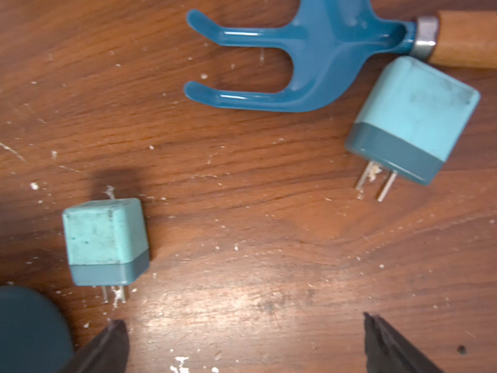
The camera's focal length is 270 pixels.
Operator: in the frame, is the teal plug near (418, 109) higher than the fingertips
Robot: Yep.
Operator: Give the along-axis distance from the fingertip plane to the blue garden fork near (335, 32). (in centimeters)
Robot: 9.5 cm ahead.
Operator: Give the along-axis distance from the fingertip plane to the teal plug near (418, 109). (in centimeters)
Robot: 6.2 cm ahead.
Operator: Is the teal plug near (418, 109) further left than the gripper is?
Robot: nope
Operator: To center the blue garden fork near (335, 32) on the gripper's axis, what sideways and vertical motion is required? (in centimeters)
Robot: Move the gripper 4.8 cm right and 9.1 cm up.
